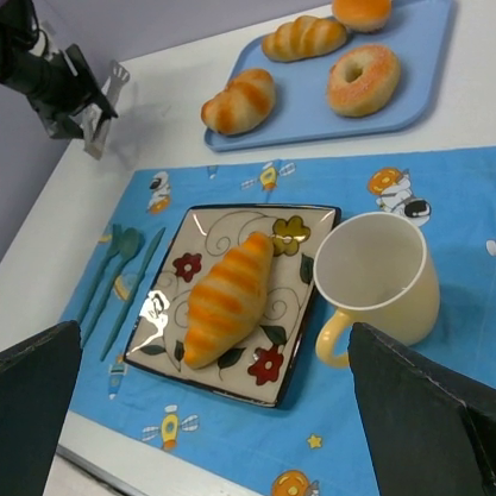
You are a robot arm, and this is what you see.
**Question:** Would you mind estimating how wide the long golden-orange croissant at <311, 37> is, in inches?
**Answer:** 2.2 inches

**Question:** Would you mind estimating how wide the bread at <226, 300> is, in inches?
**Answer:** 2.7 inches

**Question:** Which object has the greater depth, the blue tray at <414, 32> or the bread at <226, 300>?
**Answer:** the blue tray

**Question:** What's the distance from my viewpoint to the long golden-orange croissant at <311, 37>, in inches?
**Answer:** 24.3 inches

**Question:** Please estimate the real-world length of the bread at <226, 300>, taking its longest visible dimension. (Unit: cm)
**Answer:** 12.5 centimeters

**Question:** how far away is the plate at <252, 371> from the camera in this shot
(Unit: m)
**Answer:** 0.443 meters

